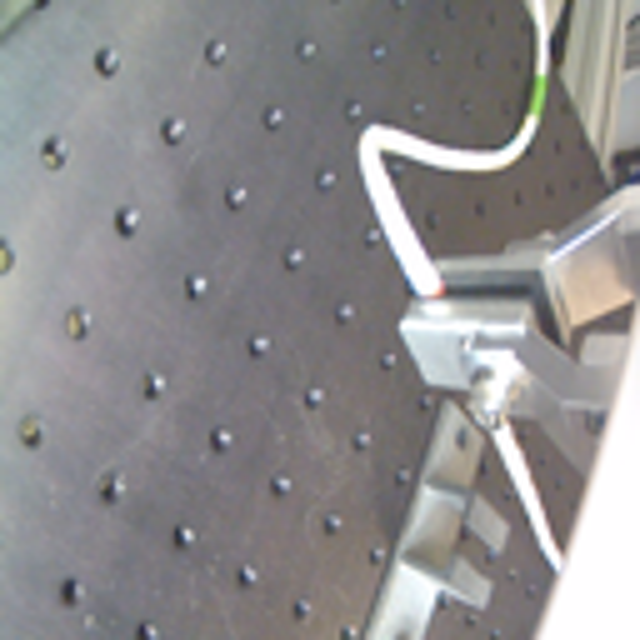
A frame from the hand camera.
Say which is more distant from the camera: the spot at (132, 557) or the spot at (292, 27).
The more distant is the spot at (292, 27).
How much distance lies between the spot at (537, 52) and the spot at (132, 557), point to point, in millimetres?
My estimate is 275 mm.
If you measured from the camera, would the spot at (187, 422) or the spot at (47, 367) be closer?
The spot at (47, 367), I think.
does the spot at (537, 52) sit closer to the lens than the spot at (27, 387) does
No.
